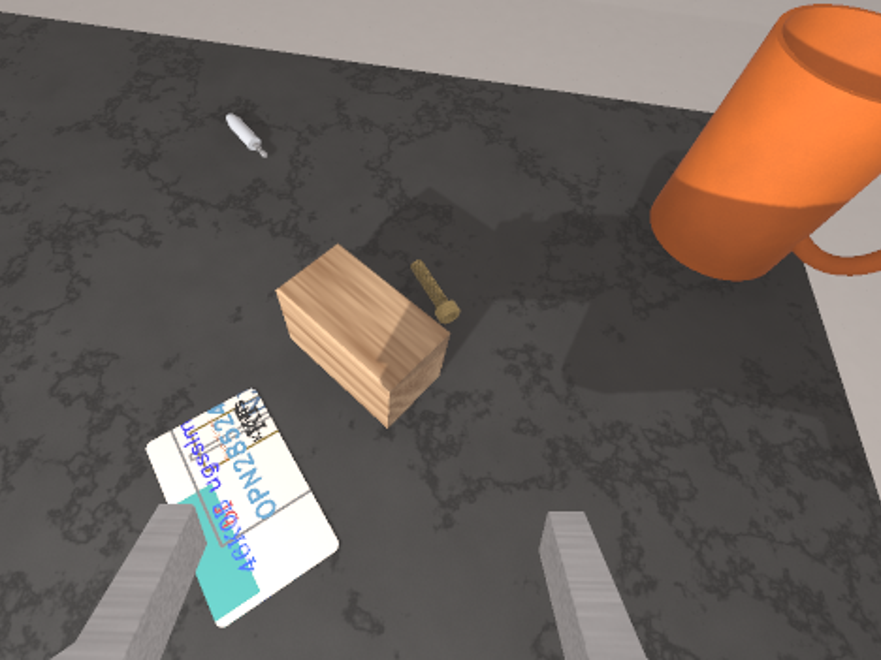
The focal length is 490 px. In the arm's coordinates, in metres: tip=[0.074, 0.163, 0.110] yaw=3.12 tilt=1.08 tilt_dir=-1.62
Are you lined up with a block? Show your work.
Block: pixel (364, 333)
Going straight down, the gripper lands at: (373, 562)
Error right in the image ≈ -0.008 m
Error up in the image ≈ 0.082 m
Image right, in the arm's axes = (cos(yaw), sin(yaw)) = (cos(3.12), sin(3.12)) = (-1.000, 0.022)
Image up, in the arm's axes = (-sin(yaw), cos(yaw)) = (-0.022, -1.000)
Move = error right × image right + error up × image up = -0.008 × (-1.000, 0.022) + 0.082 × (-0.022, -1.000) = (0.006, -0.082) m
New position = tip + move = (0.074, 0.163) + (0.006, -0.082) = (0.080, 0.081) m
Length of the move = √(0.006² + (-0.082)²) = 0.082 m
Lined up (within 0.02 m)? 0.082 ≥ 0.02, so no
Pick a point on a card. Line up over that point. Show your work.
Card: pixel (241, 502)
Going straight down, the gripper lands at: (373, 562)
Error right in the image ≈ -0.057 m
Error up in the image ≈ 0.022 m
Image right, in the arm's axes = (cos(yaw), sin(yaw)) = (cos(3.12), sin(3.12)) = (-1.000, 0.022)
Image up, in the arm's axes = (-sin(yaw), cos(yaw)) = (-0.022, -1.000)
Move = error right × image right + error up × image up = -0.057 × (-1.000, 0.022) + 0.022 × (-0.022, -1.000) = (0.057, -0.023) m
New position = tip + move = (0.074, 0.163) + (0.057, -0.023) = (0.131, 0.140) m
Length of the move = √(0.057² + (-0.023)²) = 0.061 m
Lined up to begin with (within 0.02 m)? 0.061 ≥ 0.02, so no
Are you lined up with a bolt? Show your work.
Bolt: pixel (443, 307)
Going straight down, the gripper lands at: (373, 562)
Error right in the image ≈ 0.031 m
Error up in the image ≈ 0.120 m
Image right, in the arm's axes = (cos(yaw), sin(yaw)) = (cos(3.12), sin(3.12)) = (-1.000, 0.022)
Image up, in the arm's axes = (-sin(yaw), cos(yaw)) = (-0.022, -1.000)
Move = error right × image right + error up × image up = 0.031 × (-1.000, 0.022) + 0.120 × (-0.022, -1.000) = (-0.034, -0.119) m
New position = tip + move = (0.074, 0.163) + (-0.034, -0.119) = (0.040, 0.044) m
Length of the move = √((-0.034)² + (-0.119)²) = 0.124 m
Lined up (within 0.02 m)? 0.124 ≥ 0.02, so no
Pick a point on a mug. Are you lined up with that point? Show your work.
Mug: pixel (816, 145)
Going straight down, the gripper lands at: (373, 562)
Error right in the image ≈ 0.184 m
Error up in the image ≈ 0.159 m
Image right, in the arm's axes = (cos(yaw), sin(yaw)) = (cos(3.12), sin(3.12)) = (-1.000, 0.022)
Image up, in the arm's axes = (-sin(yaw), cos(yaw)) = (-0.022, -1.000)
Move = error right × image right + error up × image up = 0.184 × (-1.000, 0.022) + 0.159 × (-0.022, -1.000) = (-0.187, -0.155) m
New position = tip + move = (0.074, 0.163) + (-0.187, -0.155) = (-0.113, 0.008) m
Length of the move = √((-0.187)² + (-0.155)²) = 0.243 m
Lined up (within 0.02 m)? 0.243 ≥ 0.02, so no
